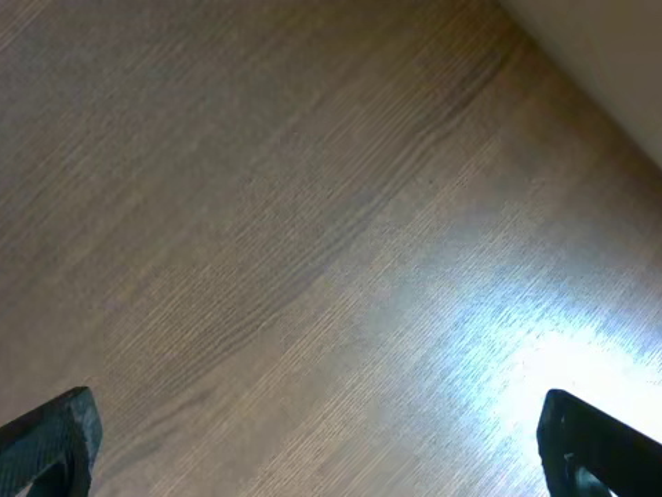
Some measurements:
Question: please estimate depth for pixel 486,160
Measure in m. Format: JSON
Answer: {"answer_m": 0.355}

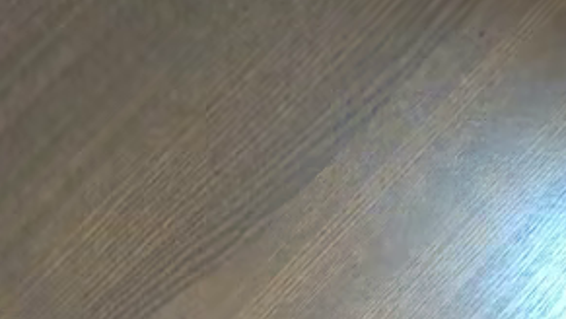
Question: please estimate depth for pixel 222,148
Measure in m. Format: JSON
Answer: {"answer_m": 0.334}

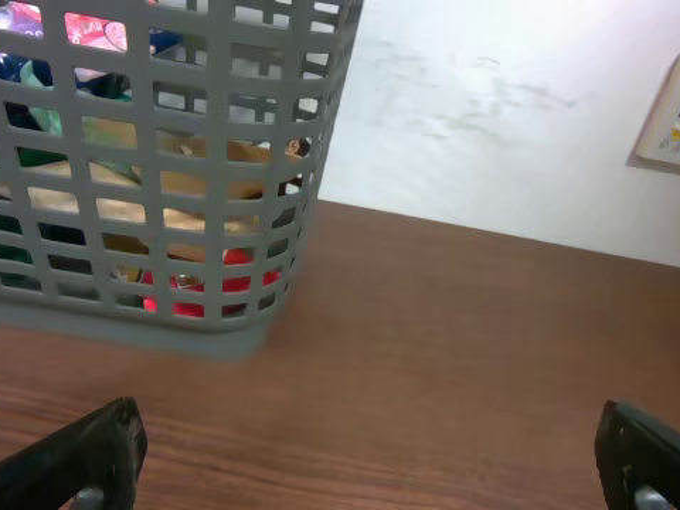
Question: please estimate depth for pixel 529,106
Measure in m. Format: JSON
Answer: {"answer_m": 0.535}

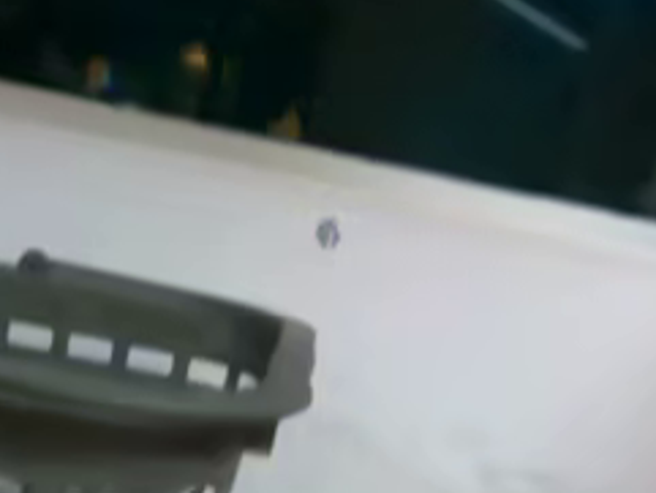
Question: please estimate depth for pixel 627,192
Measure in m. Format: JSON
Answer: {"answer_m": 0.649}

